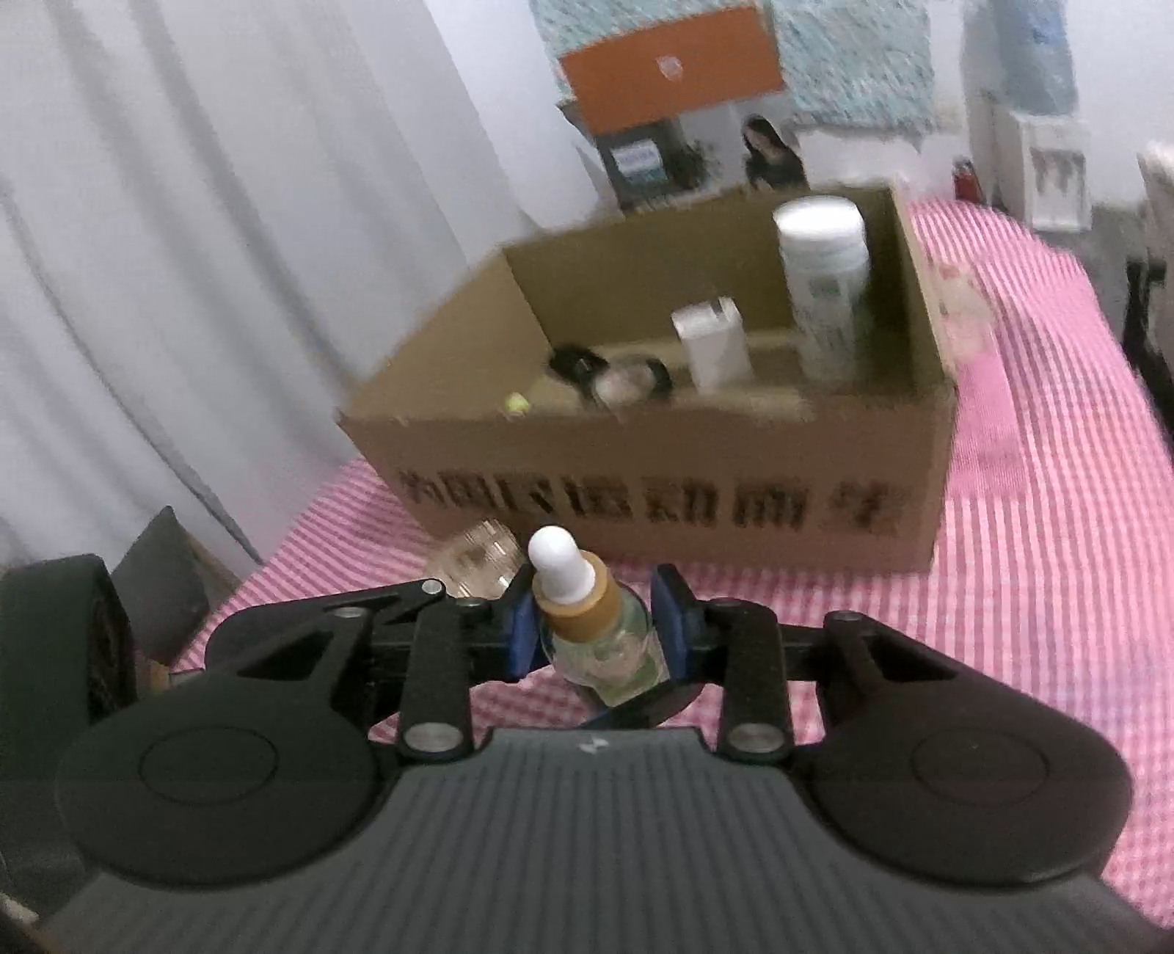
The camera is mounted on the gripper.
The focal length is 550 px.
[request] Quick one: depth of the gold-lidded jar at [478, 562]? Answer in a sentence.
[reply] Relative to the camera, the gold-lidded jar at [478, 562] sits at a depth of 27.2 centimetres.
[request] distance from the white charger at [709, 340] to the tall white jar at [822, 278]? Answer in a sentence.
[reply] distance from the white charger at [709, 340] to the tall white jar at [822, 278] is roughly 9.3 centimetres
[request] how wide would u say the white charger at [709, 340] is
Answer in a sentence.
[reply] Measured across, the white charger at [709, 340] comes to 4.3 centimetres.
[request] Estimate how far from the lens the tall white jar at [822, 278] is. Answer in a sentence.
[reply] The estimated depth of the tall white jar at [822, 278] from the camera is 28.0 centimetres.
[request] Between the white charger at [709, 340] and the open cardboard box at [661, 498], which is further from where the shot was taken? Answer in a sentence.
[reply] Of the open cardboard box at [661, 498] and the white charger at [709, 340], the one with the larger depth is the white charger.
